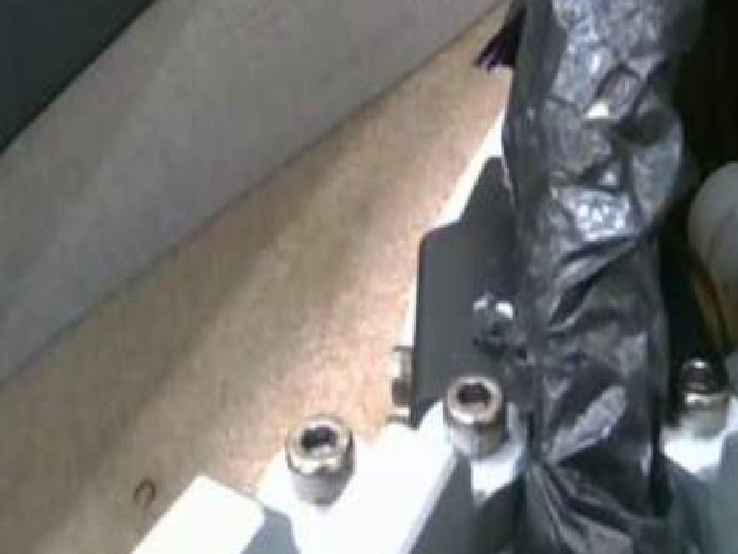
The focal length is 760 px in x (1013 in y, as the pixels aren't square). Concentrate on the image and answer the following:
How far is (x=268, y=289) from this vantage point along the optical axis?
564 millimetres

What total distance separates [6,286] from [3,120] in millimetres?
140

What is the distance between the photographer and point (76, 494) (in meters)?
0.540

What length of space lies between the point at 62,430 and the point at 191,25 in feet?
0.787

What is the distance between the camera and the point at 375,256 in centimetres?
54.9

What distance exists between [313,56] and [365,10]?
0.045m

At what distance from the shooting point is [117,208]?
0.541m

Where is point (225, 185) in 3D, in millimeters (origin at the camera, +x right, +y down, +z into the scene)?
(-107, -52, 579)

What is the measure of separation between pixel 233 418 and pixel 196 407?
30 millimetres

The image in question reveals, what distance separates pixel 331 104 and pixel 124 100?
15.8cm

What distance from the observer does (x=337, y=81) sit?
1.876 feet

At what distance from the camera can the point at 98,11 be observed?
422 millimetres

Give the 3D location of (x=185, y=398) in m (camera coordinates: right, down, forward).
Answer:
(-0.128, 0.064, 0.548)

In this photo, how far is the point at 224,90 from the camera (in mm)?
528

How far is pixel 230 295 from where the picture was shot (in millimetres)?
571

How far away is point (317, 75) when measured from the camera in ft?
1.834

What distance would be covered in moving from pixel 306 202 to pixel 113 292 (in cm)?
15.3

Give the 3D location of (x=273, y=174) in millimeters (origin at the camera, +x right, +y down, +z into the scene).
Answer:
(-73, -61, 600)
